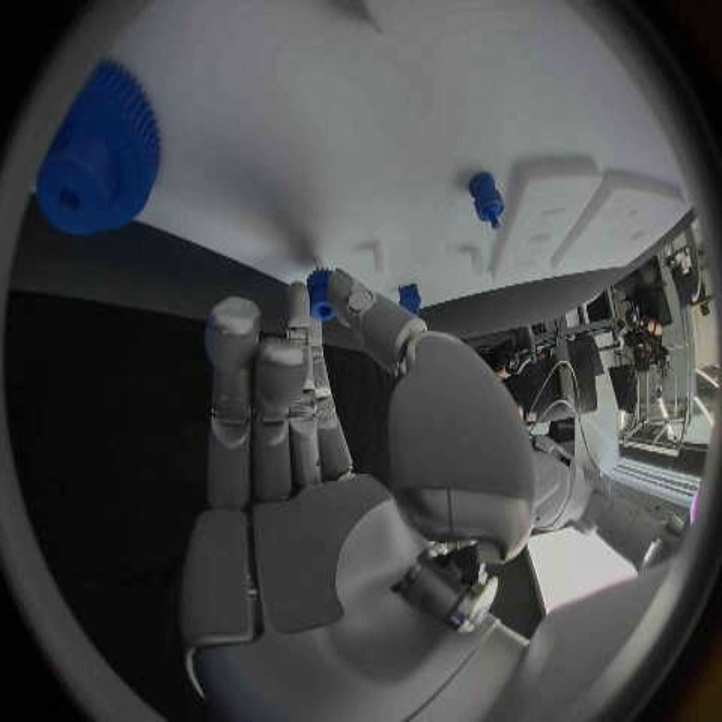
how far apart the spot at pixel (465, 262) and the spot at pixel (196, 292)
A) 41cm B) 24cm C) 14cm
Answer: B
Find the distance between the spot at pixel (211, 212) and the spot at pixel (224, 259).
A) 3cm B) 5cm C) 2cm D) 1cm
Answer: B
From where this photo was taken, how far away is the spot at pixel (491, 175)?
A) 3cm B) 10cm C) 7cm D) 5cm
Answer: C
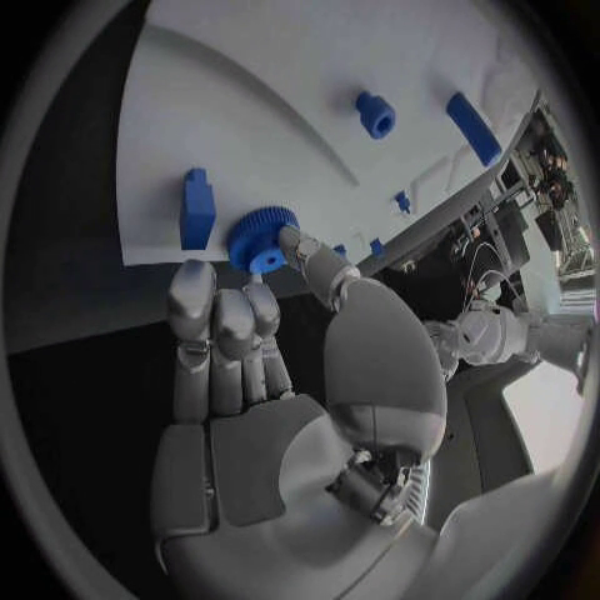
how far apart the spot at pixel (374, 133) and the spot at pixel (338, 165)
A) 5cm B) 18cm C) 10cm
Answer: A
Find the distance between the spot at pixel (256, 224) and the spot at pixel (179, 151).
A) 3cm B) 6cm C) 11cm D) 2cm
Answer: B
From where this photo was taken, how far away is the spot at pixel (338, 165)?
A) 10cm B) 18cm
Answer: A
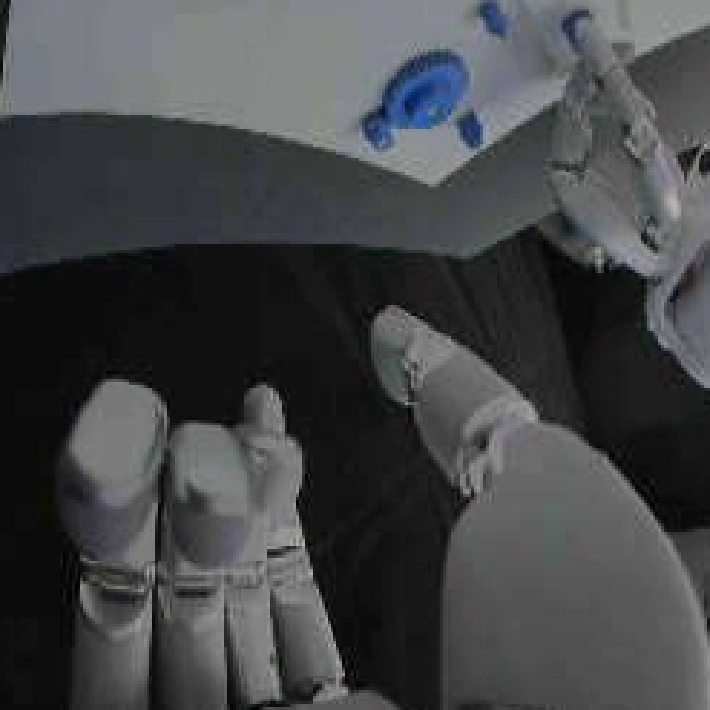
how far apart the spot at pixel (547, 76) and the spot at pixel (277, 188)
A) 53cm B) 116cm C) 25cm D) 11cm
Answer: C
Find the distance between the spot at pixel (484, 93) and the spot at pixel (444, 102).
A) 2cm B) 4cm C) 7cm
Answer: C
From where this photo was taken, how far away is the spot at pixel (547, 76)?
A) 17cm B) 29cm
Answer: B
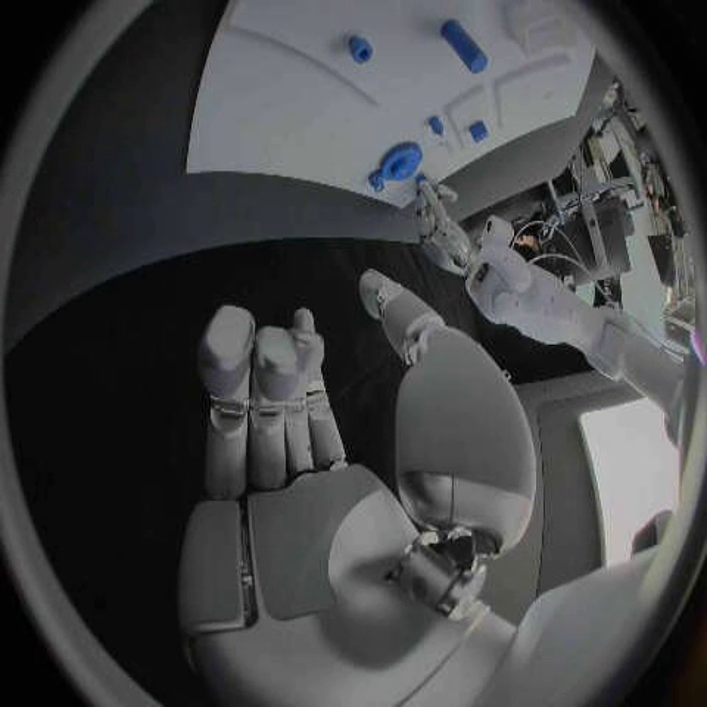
how far apart the spot at pixel (202, 224) and the spot at pixel (489, 176)
A) 58cm B) 39cm C) 18cm D) 27cm
Answer: A
Find the distance between the spot at pixel (423, 168) and the spot at pixel (217, 234).
A) 55cm B) 33cm
Answer: B
From where this photo was taken, how far away is the spot at pixel (202, 224)?
A) 3cm B) 10cm C) 18cm D) 6cm
Answer: C
